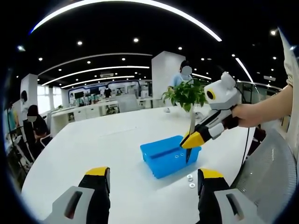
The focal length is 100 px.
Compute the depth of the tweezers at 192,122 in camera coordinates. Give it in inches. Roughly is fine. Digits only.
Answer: 8
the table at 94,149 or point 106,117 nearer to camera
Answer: table at 94,149
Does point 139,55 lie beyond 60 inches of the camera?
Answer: Yes.
